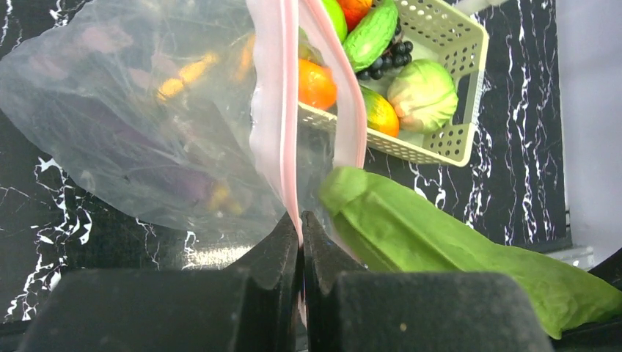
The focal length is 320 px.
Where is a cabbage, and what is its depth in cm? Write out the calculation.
Position in the image: (422, 95)
Edges: (408, 64), (439, 128)
Size in the image = √((439 − 408)² + (128 − 64)²) = 71 px
Actual size ≈ 9.6 cm
Distance from the camera = focal length × actual size / size in the image = 320 × 9.6 / 71 = 43.3 cm
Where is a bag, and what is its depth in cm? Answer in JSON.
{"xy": [149, 91], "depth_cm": 33.5}
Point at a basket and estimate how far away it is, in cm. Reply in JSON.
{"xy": [447, 38], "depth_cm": 48.3}
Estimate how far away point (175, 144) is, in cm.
34.9
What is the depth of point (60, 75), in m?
0.321
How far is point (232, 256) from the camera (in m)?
0.387
